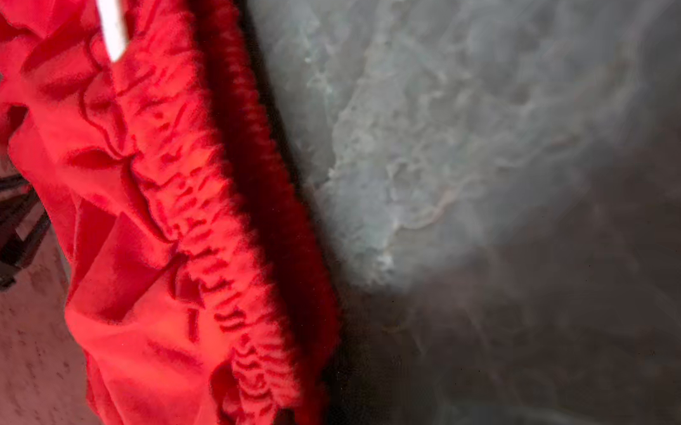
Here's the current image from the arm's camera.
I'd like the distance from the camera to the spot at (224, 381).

approx. 11.0 cm

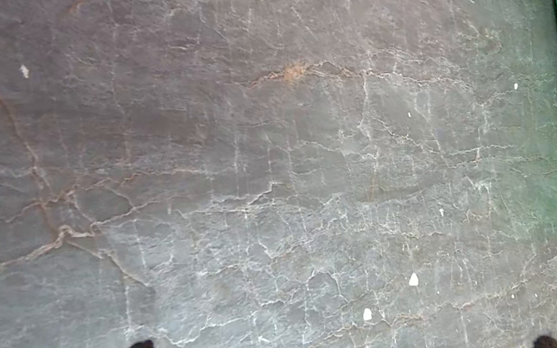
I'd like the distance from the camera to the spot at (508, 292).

approx. 34.1 cm

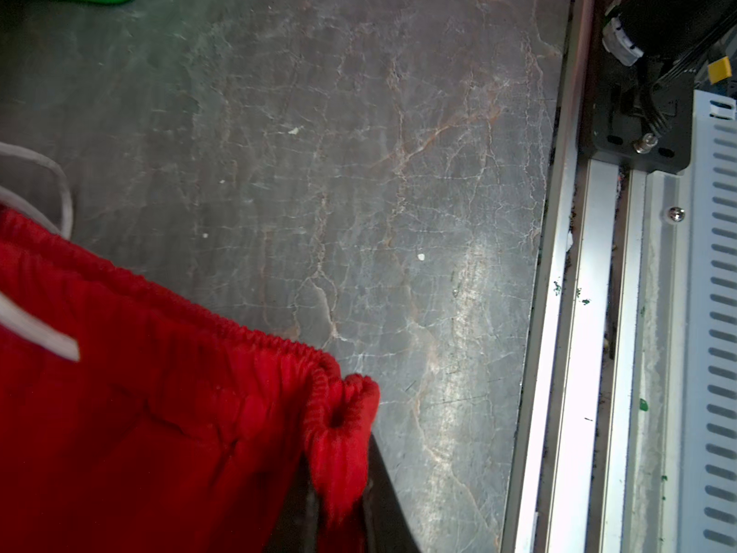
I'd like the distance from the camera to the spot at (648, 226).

approx. 23.4 cm

